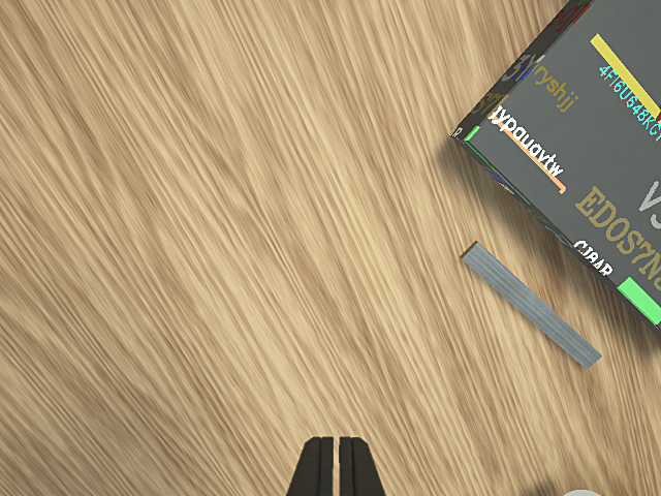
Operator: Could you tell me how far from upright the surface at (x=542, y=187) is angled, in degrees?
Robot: About 90°
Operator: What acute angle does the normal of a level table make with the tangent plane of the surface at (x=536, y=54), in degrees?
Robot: About 1°
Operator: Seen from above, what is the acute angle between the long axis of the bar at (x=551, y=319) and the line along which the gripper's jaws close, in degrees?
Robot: About 41°
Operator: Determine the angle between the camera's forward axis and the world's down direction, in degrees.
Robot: About 21°
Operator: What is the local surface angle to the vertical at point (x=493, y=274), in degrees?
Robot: About 90°
